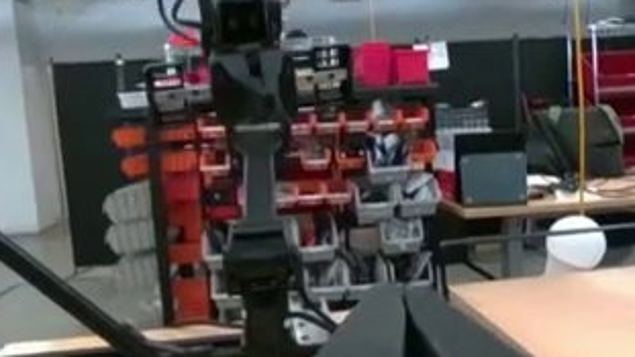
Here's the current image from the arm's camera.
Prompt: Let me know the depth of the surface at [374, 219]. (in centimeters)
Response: 234.1 cm

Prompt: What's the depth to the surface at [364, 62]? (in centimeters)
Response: 235.4 cm

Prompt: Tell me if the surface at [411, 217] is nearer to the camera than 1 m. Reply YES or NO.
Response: NO

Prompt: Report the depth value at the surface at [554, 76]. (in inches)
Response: 182.3 in

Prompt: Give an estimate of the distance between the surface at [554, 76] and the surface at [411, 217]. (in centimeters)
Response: 279.3 cm

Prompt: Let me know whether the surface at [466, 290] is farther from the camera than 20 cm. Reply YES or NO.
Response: YES

